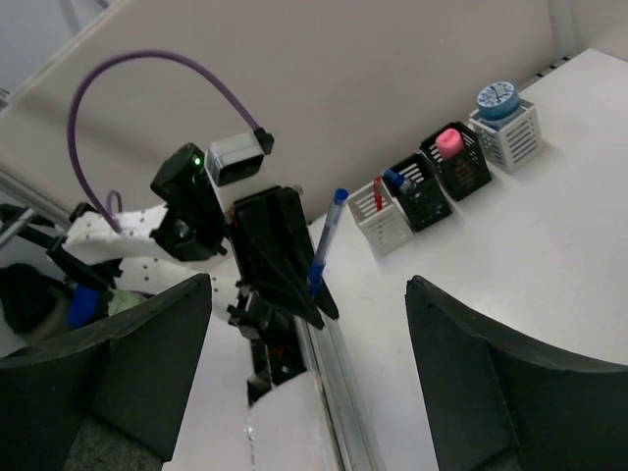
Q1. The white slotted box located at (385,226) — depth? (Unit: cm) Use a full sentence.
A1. Looking through the camera, the white slotted box located at (385,226) is about 69.2 centimeters away.

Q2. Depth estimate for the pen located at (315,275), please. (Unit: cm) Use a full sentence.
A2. In this image, the depth of the pen located at (315,275) is roughly 31.4 centimeters.

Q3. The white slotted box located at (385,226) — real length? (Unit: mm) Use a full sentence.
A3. The estimated length of the white slotted box located at (385,226) is 131 millimeters.

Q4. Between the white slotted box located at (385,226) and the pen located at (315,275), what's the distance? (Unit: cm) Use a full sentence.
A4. The actual distance between the white slotted box located at (385,226) and the pen located at (315,275) is close to 39.9 centimeters.

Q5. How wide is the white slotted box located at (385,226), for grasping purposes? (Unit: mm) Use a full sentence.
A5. The width of the white slotted box located at (385,226) is 73 millimeters.

